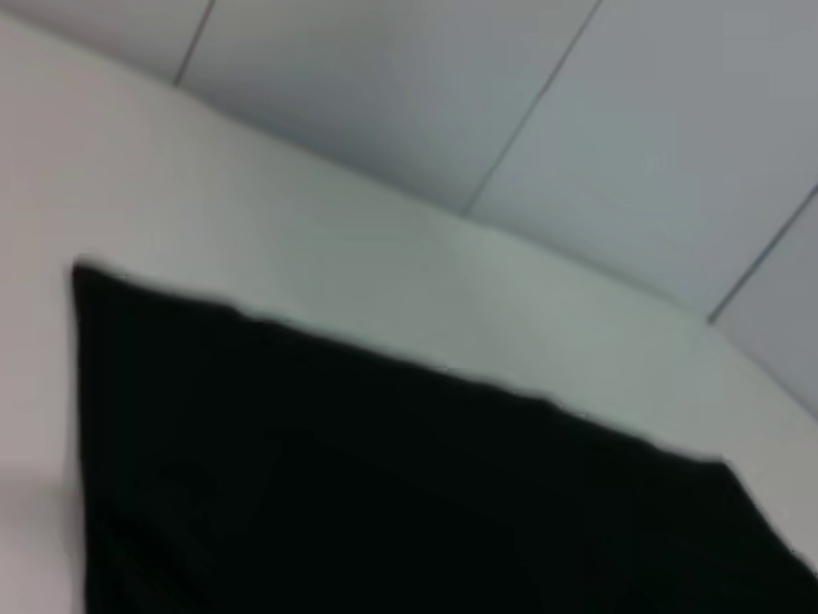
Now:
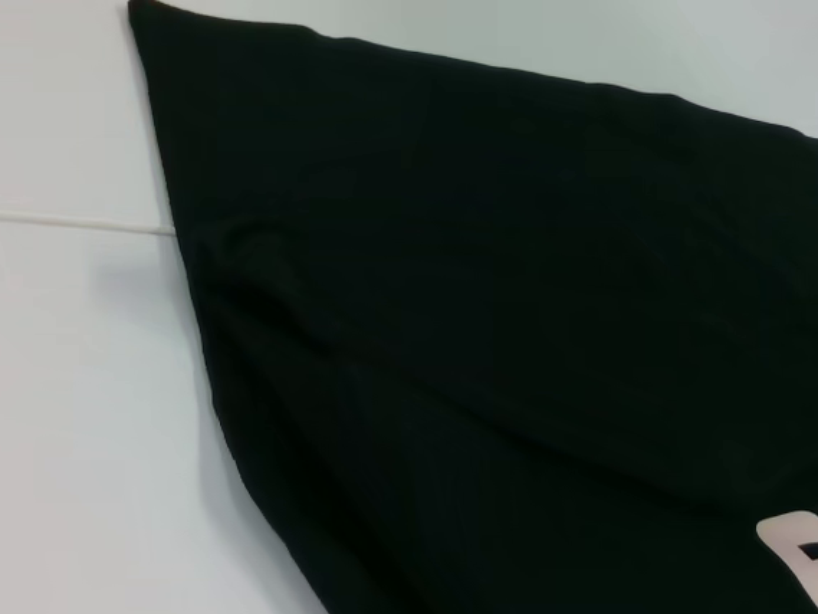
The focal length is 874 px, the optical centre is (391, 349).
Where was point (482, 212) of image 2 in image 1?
[369, 479]
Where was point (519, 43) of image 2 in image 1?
[419, 326]
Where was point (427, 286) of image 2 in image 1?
[309, 547]
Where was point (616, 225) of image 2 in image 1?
[488, 505]
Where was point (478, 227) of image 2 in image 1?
[363, 494]
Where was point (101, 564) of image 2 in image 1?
out of view
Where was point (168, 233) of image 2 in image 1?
[69, 470]
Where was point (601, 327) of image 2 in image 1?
[467, 605]
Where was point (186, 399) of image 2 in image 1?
out of view
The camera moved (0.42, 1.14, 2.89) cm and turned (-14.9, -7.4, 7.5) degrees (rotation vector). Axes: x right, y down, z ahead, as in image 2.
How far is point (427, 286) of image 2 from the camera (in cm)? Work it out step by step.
Same point in image 1: (309, 547)
Lens distortion: small
With the camera's turn undone = (309, 547) rotated by (14.9, 7.4, -7.5) degrees = (434, 318)
Shift in y = 318 - 286 = 32 px
Pixels from centre = 318 - 349 = -31 px
Depth = (focal length × move down - pixels from centre × move ahead) / shift = (874 × 1.14 - (-31) × 2.89) / 32 = (996.36 - (-89.59)) / 32 = 1085.95 / 32 = 33.9 cm
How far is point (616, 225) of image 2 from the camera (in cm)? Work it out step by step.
Same point in image 1: (488, 505)
Lens distortion: small
With the camera's turn undone = (488, 505) rotated by (14.9, 7.4, -7.5) degrees = (608, 256)
Shift in y = 256 - 225 = 31 px
Pixels from centre = 256 - 349 = -93 px
Depth = (focal length × move down - pixels from centre × move ahead) / shift = (874 × 1.14 - (-93) × 2.89) / 31 = (996.36 - (-268.77)) / 31 = 1265.13 / 31 = 40.8 cm
